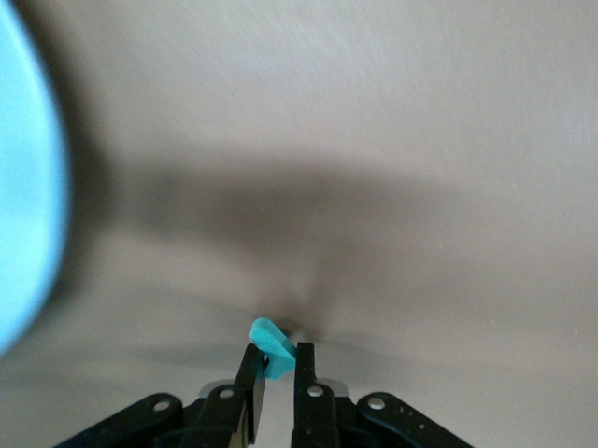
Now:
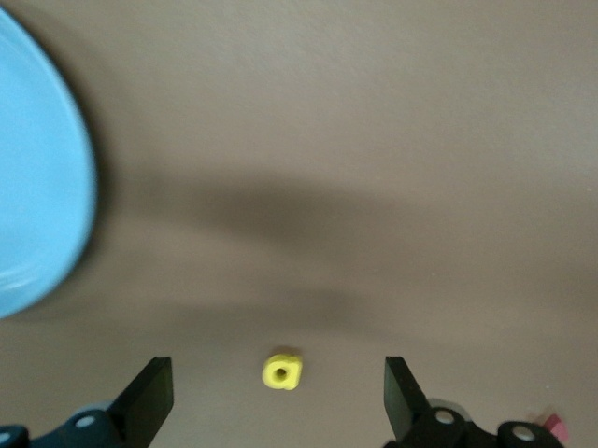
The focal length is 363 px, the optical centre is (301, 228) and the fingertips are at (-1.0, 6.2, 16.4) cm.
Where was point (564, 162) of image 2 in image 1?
out of view
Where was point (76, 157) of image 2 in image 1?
[38, 136]
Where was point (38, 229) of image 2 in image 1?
out of view
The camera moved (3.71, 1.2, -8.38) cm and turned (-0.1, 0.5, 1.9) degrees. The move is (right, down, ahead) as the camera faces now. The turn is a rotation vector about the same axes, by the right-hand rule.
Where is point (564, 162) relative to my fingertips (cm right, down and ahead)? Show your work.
Match in image 1: out of view, so can't triangulate
Depth: about 23.3 cm
Right of the camera: about 17.1 cm
Down from the camera: about -4.2 cm
From the fingertips = (right, down, depth) - fingertips = (17.1, -4.2, 23.3) - (-1.0, 6.2, 16.4) = (18.1, -10.4, 6.9) cm
Between the fingers? no
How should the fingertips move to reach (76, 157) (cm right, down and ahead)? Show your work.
Match in image 1: (38, 136)
Lens distortion: small
With the camera's turn undone = (38, 136) rotated by (0.1, -0.5, -1.9) degrees = (30, 144)
Parallax in x = 30 - 76 = -46 px
Pixels from centre = 30 - 301 = -271 px
Depth = (focal length * move right - pixels from centre * move ahead) / parallax = (363 * 3.71 - (-271) * (-8.38)) / (-46) = (1346.73 - 2270.98) / (-46) = -924.25 / (-46) = 20.1 cm
Right of the camera: about -12.7 cm
Down from the camera: about -3.9 cm
From the fingertips = (right, down, depth) - fingertips = (-12.7, -3.9, 20.1) - (-1.0, 6.2, 16.4) = (-11.7, -10.1, 3.7) cm
Between the fingers? no
